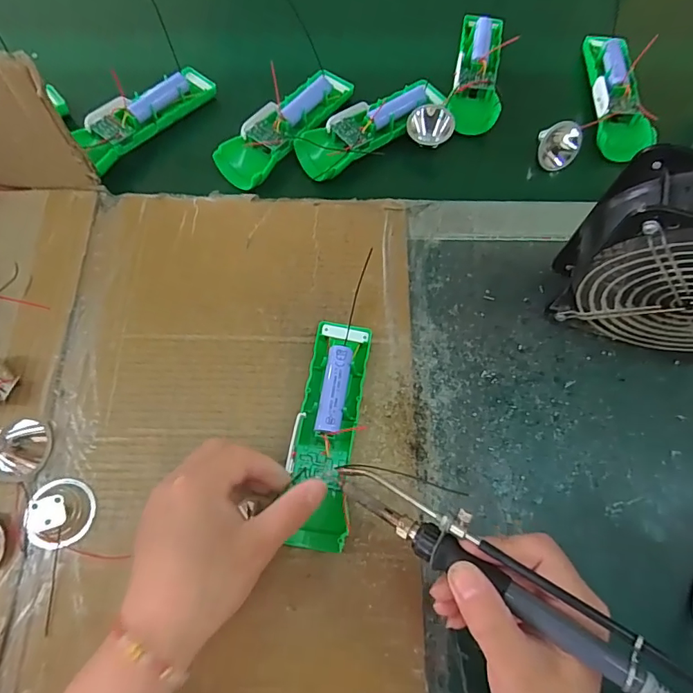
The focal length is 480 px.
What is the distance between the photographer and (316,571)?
322 mm

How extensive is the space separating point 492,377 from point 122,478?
0.284 meters

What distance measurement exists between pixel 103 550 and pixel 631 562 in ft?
1.186

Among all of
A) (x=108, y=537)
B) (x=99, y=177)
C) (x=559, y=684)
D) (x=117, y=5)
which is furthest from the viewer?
(x=117, y=5)

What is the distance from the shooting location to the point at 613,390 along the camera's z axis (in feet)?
1.225

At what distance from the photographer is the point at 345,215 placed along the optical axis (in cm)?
41.2

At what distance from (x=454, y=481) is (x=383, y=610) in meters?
0.099

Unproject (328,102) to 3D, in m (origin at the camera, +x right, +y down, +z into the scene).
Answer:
(-0.016, -0.222, 0.436)

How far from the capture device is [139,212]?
0.412 meters

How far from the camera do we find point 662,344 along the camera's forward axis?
0.368 m

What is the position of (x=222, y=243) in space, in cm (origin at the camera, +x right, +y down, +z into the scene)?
(-10.5, -8.6, 40.5)

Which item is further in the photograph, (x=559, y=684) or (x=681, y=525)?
(x=681, y=525)

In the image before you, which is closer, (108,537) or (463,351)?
(108,537)

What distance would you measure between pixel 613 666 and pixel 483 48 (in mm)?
482

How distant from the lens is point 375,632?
0.312 meters

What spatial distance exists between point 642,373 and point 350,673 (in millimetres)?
305

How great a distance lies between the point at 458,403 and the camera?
37.3 cm

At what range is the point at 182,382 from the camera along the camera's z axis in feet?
1.221

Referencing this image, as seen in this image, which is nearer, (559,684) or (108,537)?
(559,684)

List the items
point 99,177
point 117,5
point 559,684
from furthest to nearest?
point 117,5, point 99,177, point 559,684

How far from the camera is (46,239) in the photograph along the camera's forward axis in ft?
1.306

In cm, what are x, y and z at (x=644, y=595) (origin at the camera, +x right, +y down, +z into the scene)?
(20.5, 17.1, 33.1)

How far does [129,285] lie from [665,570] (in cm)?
45.1
